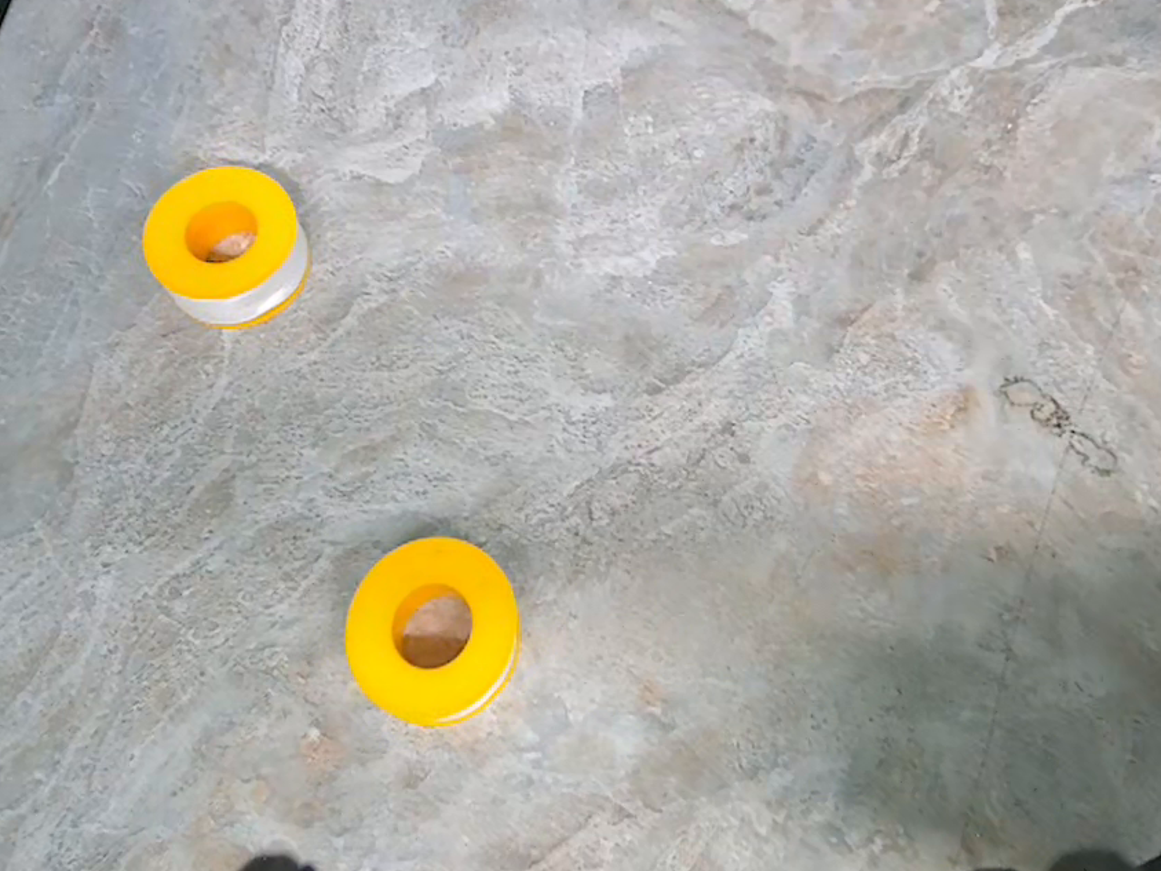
estimated depth of the yellow sealing tape spool located at (x=440, y=567) (cm) ... 33.7
the yellow sealing tape spool located at (x=440, y=567) span across (cm) ... 6.1
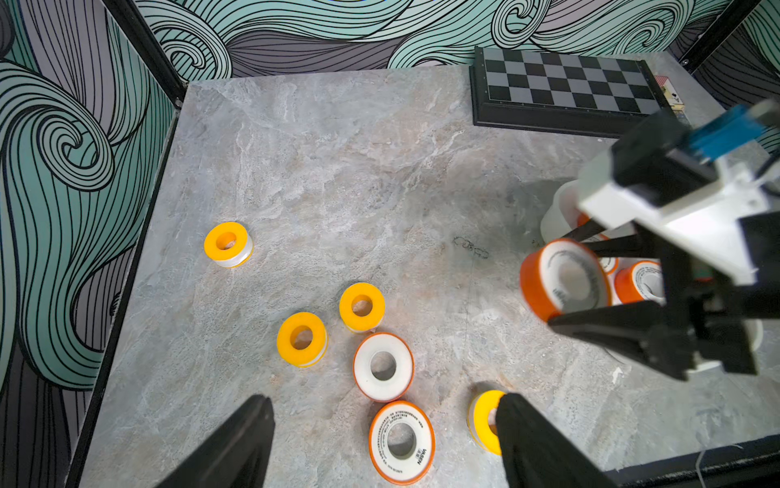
estimated depth of the yellow sealing tape spool located at (x=302, y=322) (cm) ... 34.4
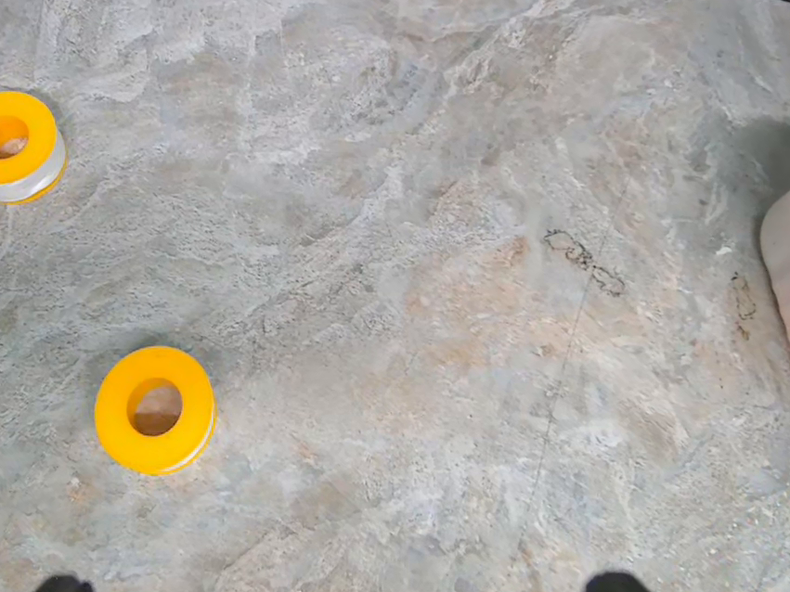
estimated depth of the yellow sealing tape spool located at (x=161, y=366) (cm) ... 33.1
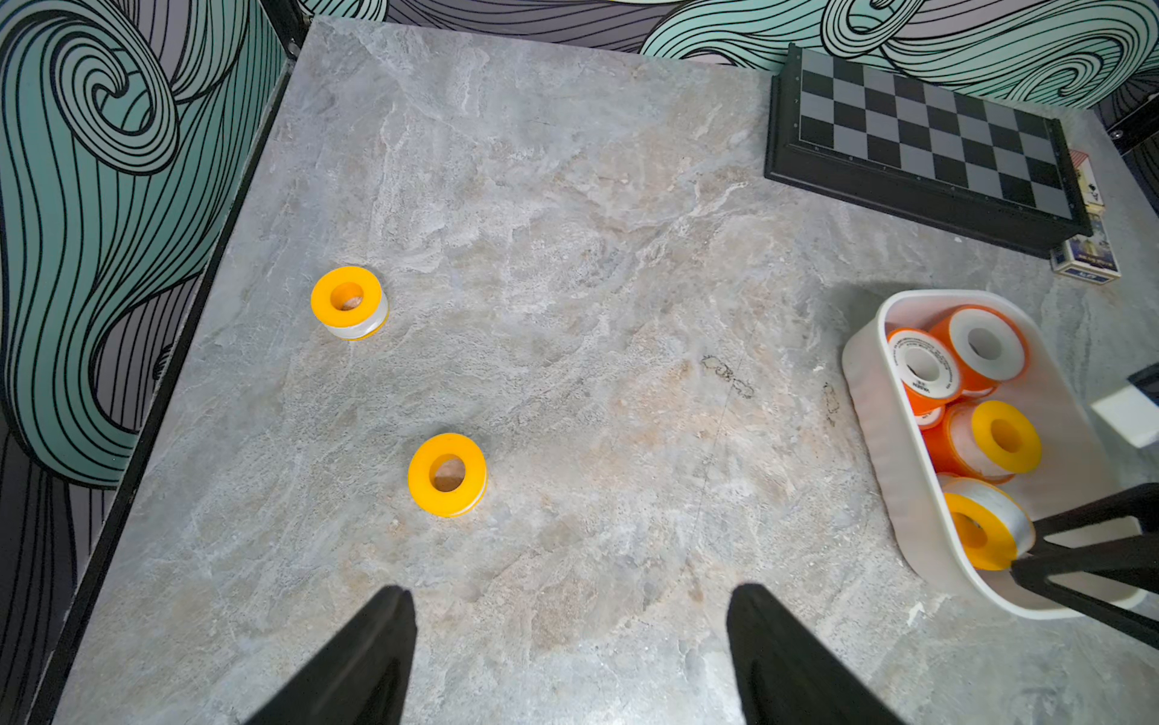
estimated depth of the yellow sealing tape spool located at (x=448, y=446) (cm) ... 33.1
